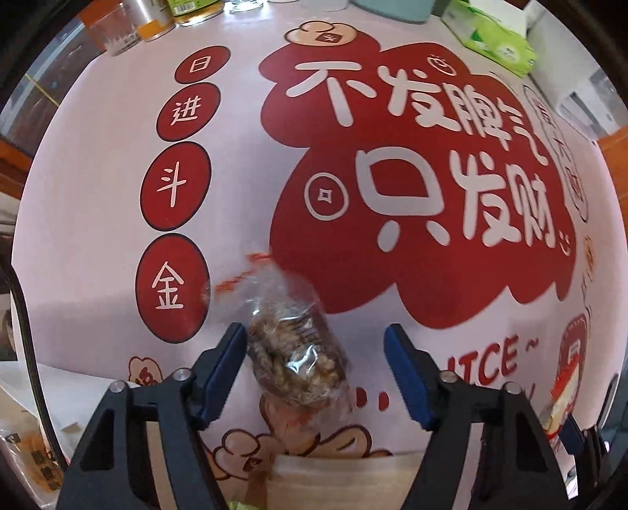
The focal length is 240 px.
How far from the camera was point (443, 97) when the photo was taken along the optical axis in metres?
0.151

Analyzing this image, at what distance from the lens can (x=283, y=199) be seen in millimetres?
132

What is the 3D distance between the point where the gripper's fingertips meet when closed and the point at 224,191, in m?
0.094

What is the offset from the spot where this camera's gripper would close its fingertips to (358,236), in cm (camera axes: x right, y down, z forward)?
(2.6, -5.1, 0.1)

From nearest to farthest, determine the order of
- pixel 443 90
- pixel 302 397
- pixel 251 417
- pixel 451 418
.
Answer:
1. pixel 451 418
2. pixel 302 397
3. pixel 251 417
4. pixel 443 90

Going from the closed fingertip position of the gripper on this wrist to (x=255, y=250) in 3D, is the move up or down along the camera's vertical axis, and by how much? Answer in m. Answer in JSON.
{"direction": "up", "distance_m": 0.043}

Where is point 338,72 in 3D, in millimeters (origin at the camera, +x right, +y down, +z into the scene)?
(21, -155, 148)

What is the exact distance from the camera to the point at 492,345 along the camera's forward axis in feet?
0.421

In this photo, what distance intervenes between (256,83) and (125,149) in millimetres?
118

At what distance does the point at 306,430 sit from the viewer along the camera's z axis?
118 mm

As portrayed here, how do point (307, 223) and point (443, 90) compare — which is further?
point (443, 90)

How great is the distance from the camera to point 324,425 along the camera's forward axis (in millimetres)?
119

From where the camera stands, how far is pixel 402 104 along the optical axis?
146mm

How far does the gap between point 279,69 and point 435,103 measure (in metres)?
0.132

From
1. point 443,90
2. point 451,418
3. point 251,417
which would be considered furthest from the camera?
point 443,90

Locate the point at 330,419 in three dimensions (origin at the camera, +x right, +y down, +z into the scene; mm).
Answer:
(10, 89, 119)

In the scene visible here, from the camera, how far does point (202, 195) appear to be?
13.1 centimetres

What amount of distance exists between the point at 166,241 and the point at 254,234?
0.186 feet

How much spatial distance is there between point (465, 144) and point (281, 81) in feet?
0.496

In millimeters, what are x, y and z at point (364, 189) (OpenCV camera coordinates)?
(30, -45, 135)

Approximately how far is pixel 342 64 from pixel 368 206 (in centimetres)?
13.5

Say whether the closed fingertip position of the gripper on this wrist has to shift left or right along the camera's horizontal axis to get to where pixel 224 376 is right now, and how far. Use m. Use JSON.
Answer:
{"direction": "left", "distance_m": 0.033}

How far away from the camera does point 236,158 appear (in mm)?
134

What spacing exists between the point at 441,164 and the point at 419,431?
0.598 ft

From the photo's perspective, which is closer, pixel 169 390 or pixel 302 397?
pixel 169 390

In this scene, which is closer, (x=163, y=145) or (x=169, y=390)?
(x=169, y=390)

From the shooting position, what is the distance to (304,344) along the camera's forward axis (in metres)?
0.096
